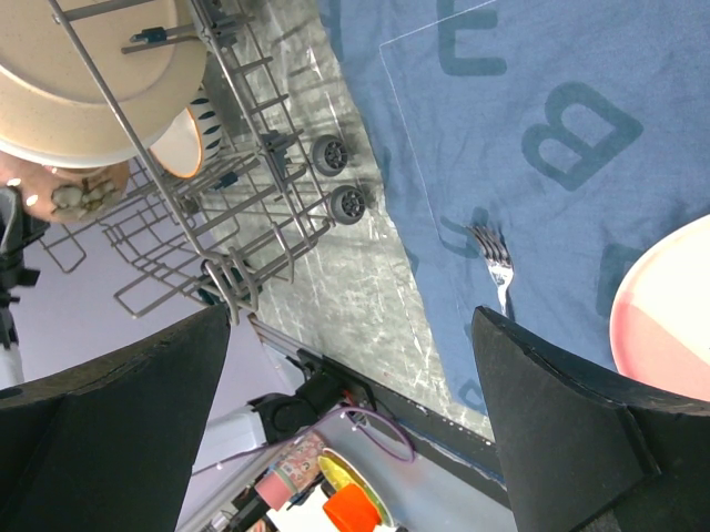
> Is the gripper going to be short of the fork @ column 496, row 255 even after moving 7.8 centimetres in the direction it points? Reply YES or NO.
YES
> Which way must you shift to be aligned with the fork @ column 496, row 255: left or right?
Right
